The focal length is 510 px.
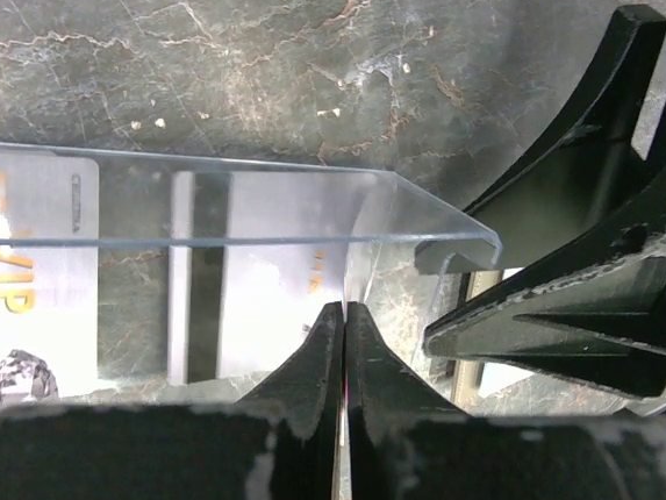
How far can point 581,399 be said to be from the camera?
37.1 cm

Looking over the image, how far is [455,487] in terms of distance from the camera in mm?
30

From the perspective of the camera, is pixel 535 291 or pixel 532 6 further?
pixel 532 6

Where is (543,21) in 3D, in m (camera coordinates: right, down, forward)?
(0.086, -0.094, 0.203)

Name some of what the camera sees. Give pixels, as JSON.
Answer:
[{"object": "clear sleeve", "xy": [363, 208]}]

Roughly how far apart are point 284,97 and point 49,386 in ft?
0.421

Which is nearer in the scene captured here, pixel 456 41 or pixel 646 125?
pixel 456 41

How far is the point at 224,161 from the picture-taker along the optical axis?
0.172 meters

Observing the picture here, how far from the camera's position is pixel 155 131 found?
0.159 metres

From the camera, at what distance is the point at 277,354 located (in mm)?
215

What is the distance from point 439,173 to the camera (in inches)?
8.51

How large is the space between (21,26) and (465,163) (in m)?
0.165

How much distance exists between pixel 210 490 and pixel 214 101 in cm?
14.9

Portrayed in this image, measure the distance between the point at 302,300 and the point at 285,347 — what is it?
0.074ft

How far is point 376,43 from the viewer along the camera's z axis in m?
0.176

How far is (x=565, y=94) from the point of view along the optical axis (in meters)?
0.227

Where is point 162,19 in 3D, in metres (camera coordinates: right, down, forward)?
(-0.049, -0.066, 0.145)

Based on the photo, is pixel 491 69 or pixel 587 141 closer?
pixel 587 141
